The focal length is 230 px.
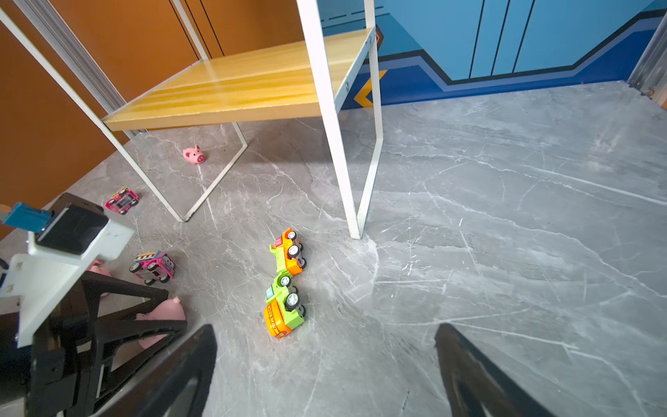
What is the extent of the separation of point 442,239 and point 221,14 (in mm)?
581

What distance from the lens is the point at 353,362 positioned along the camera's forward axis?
20.1cm

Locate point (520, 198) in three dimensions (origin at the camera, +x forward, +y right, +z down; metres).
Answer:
(0.275, 0.230, -0.002)

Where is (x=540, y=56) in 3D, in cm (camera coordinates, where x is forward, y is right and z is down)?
(42.1, 38.8, -24.4)

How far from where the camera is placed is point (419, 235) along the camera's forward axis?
271 millimetres

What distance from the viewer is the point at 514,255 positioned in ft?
0.763

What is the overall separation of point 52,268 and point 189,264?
16.0cm

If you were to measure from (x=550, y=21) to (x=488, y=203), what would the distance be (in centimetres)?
35.1

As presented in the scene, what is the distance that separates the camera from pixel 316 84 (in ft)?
0.543

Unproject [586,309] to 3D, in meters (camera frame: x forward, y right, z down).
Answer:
(0.192, 0.214, 0.083)

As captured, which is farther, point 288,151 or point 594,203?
point 288,151

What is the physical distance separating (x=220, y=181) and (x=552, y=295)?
47.0 centimetres

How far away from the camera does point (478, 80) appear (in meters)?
0.467

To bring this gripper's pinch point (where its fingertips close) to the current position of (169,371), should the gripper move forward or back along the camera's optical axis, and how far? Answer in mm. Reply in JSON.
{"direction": "back", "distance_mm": 25}

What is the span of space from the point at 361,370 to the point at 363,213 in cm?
16.3

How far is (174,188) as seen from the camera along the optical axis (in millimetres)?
457

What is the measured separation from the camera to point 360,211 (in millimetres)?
311

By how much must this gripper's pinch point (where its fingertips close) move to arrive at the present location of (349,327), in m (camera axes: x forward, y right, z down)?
(0.127, 0.024, 0.061)

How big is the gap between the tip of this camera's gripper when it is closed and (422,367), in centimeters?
14.5

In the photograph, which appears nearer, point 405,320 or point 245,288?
point 405,320

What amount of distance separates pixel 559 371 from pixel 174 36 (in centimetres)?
79.4

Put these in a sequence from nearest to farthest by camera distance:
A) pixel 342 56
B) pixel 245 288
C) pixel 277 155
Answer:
pixel 342 56 < pixel 245 288 < pixel 277 155

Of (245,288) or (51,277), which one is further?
(245,288)

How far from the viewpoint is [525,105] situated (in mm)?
392

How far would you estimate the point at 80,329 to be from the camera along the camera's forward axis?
0.592 feet

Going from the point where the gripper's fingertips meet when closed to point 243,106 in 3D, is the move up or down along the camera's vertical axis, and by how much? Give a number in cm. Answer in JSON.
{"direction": "up", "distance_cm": 12.8}

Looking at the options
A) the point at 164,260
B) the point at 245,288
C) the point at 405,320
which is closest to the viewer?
the point at 405,320
